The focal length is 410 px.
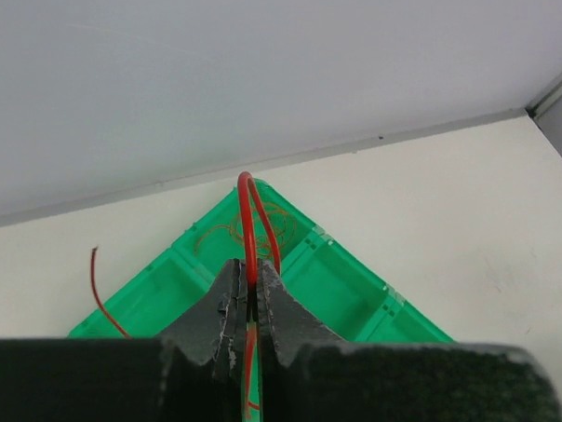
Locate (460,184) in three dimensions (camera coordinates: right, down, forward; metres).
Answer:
(0.305, -0.044, 0.706)

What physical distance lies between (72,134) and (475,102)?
26.59 inches

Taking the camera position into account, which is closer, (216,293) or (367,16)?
(216,293)

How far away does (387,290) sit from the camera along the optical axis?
52.7 cm

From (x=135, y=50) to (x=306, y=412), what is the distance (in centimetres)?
43.0

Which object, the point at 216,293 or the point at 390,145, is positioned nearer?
the point at 216,293

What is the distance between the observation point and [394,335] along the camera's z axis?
54.8 cm

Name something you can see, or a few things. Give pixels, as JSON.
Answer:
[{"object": "thin red wire", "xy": [247, 214]}, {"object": "thin orange wire", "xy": [281, 224]}]

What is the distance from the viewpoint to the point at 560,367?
57.4 cm

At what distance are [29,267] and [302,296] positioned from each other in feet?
1.20

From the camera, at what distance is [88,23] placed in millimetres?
354

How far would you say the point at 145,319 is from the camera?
1.629ft

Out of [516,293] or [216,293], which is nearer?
[216,293]

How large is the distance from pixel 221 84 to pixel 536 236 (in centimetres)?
56.2

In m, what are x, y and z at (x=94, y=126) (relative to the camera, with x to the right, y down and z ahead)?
(-0.219, -0.099, 0.462)

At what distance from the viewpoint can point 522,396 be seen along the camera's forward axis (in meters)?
0.03

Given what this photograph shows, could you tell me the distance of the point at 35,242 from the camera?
1.716ft

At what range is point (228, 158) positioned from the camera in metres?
0.62
